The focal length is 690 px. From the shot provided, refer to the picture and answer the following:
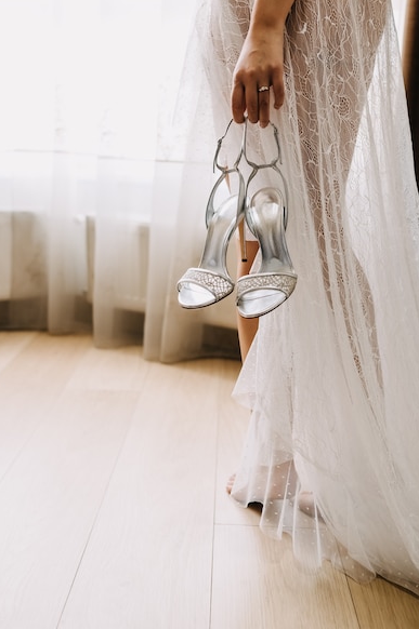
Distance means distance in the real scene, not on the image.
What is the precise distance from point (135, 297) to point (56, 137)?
529mm

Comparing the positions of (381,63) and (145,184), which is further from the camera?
(145,184)

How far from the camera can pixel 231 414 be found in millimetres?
1657

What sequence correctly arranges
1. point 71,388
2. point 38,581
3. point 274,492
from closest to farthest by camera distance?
1. point 38,581
2. point 274,492
3. point 71,388

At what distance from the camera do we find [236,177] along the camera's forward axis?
1161 mm

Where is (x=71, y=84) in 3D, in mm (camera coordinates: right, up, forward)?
(-404, 677, 2034)

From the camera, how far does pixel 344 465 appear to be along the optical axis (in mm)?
1041

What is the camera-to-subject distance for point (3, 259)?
7.08 feet

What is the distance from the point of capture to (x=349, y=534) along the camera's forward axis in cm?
105

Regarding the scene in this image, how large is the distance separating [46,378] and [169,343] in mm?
367

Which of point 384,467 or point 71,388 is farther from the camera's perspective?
point 71,388

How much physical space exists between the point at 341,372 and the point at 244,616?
1.20 feet

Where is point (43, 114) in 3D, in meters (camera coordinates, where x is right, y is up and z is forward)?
(-0.50, 0.60, 2.08)

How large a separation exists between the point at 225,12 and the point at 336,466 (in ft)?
2.34

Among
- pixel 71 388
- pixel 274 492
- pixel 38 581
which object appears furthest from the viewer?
pixel 71 388

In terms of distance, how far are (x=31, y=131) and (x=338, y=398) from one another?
1455 millimetres

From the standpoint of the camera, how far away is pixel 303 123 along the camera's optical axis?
1011 millimetres

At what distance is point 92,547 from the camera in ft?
3.56

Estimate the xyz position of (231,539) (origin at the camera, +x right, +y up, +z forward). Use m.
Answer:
(0.04, -0.37, 1.13)

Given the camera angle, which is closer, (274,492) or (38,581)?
(38,581)

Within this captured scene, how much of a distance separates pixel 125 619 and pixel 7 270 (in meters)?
1.46

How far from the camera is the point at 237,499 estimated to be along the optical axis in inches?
49.2

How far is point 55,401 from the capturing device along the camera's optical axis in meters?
1.68
